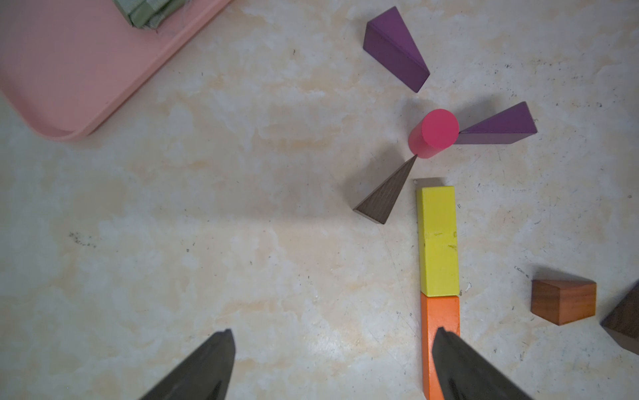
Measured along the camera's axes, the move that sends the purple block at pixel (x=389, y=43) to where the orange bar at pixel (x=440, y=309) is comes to 4.7 centimeters to the right, 20.4 centimeters down and 1.2 centimeters forward.
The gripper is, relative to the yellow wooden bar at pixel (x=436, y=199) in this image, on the left.
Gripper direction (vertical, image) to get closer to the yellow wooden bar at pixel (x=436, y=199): up.
